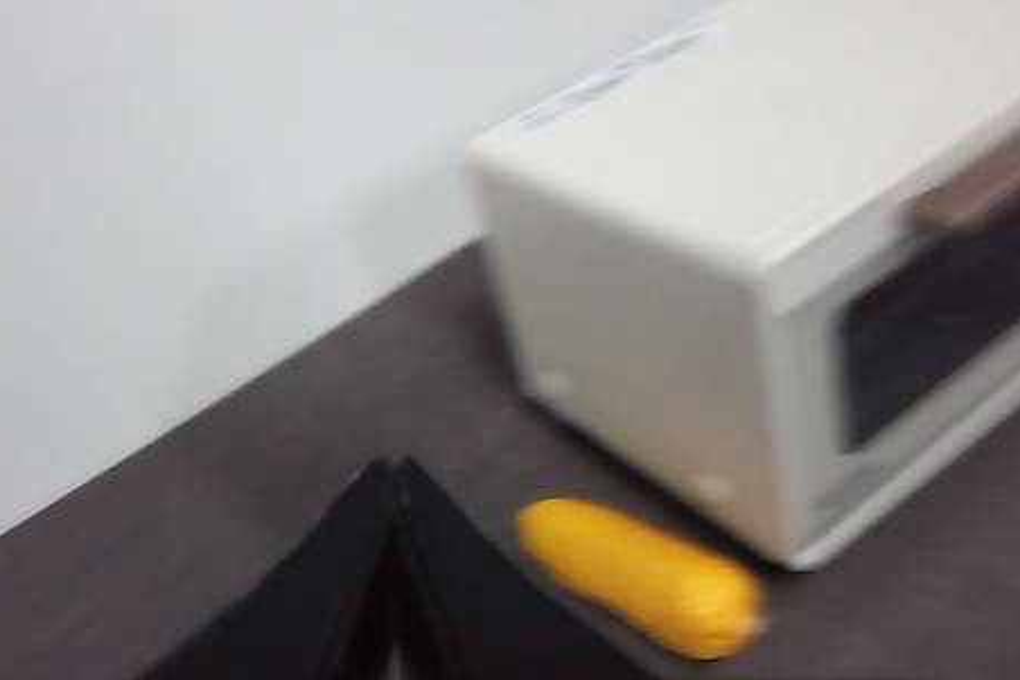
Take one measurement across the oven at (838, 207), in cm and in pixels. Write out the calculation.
True size ≈ 28.1 cm
Edge pixels: (727, 2), (967, 445)
Size in pixels = √((967 − 727)² + (445 − 2)²) = 504 px
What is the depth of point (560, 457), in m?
0.628
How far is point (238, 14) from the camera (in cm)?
68.3
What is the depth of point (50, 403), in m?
0.689
